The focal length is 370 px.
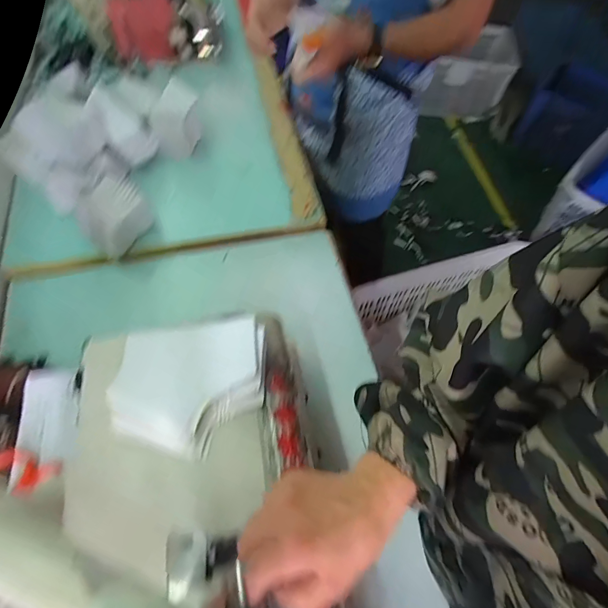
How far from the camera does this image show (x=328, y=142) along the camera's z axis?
86.7 centimetres

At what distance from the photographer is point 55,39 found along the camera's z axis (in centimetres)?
99.0

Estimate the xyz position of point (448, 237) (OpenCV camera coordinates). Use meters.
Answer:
(0.685, -0.313, 1.736)

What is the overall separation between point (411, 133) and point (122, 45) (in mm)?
683

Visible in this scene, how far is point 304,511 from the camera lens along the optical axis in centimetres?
27.3

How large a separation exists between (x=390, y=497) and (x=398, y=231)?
1.58 m

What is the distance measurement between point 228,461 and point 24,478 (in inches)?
9.82

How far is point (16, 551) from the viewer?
237 mm

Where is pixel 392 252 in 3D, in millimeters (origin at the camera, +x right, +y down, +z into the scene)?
(401, -232, 1671)

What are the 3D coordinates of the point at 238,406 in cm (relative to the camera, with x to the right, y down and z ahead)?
(-6.6, 10.4, 37.8)

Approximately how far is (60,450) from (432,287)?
1.10 m

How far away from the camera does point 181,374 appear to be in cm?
37.5

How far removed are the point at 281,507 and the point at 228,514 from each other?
0.288ft

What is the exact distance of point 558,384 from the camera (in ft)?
0.80

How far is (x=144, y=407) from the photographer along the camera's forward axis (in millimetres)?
366

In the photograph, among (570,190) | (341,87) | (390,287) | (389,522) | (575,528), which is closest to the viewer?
(575,528)

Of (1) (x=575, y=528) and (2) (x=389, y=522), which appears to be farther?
(2) (x=389, y=522)

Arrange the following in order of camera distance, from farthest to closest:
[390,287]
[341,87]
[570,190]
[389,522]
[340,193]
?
[570,190] > [390,287] > [340,193] > [341,87] > [389,522]

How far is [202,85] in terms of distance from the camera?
0.77 m

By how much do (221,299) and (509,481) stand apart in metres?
0.51

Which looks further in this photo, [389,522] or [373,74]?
[373,74]

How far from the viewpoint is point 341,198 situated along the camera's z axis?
1.00 meters

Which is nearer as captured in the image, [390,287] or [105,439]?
[105,439]
